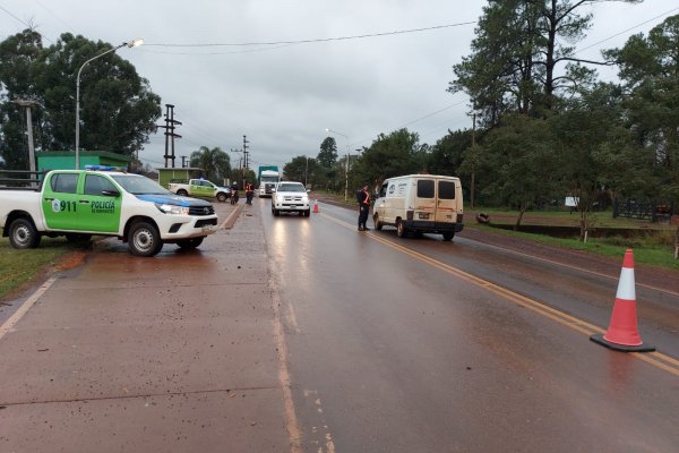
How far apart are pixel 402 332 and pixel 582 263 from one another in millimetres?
9945

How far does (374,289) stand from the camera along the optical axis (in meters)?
8.55

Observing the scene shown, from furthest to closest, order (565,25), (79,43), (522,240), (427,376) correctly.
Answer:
1. (79,43)
2. (565,25)
3. (522,240)
4. (427,376)

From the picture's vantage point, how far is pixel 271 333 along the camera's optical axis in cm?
594

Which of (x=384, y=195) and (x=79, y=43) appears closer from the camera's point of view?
(x=384, y=195)

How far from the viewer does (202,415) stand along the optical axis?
3902 millimetres

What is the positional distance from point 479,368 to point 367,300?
2.86 m

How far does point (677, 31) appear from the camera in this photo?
36.8 m

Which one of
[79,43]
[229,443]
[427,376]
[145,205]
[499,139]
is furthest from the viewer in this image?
[79,43]

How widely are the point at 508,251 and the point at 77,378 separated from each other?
13.6 metres

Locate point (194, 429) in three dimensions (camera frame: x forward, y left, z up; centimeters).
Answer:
(369, 101, -141)

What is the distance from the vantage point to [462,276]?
10.1m

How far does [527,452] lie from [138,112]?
189ft

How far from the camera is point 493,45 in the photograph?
1566 inches

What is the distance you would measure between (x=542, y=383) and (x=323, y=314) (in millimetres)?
2967

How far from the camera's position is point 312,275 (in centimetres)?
966

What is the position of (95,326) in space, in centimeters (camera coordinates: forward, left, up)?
(608, 280, -115)

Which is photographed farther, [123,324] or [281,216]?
[281,216]

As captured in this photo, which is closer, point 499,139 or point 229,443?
point 229,443

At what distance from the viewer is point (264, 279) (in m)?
9.22

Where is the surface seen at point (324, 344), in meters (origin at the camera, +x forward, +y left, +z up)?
(5.58, 0.16, -1.25)

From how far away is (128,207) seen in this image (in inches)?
443

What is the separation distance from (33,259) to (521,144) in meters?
19.3
